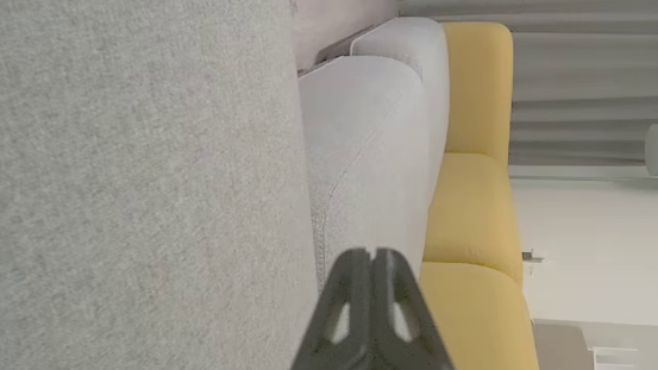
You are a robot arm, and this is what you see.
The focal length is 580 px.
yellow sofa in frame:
yes
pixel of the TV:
can't see any TV
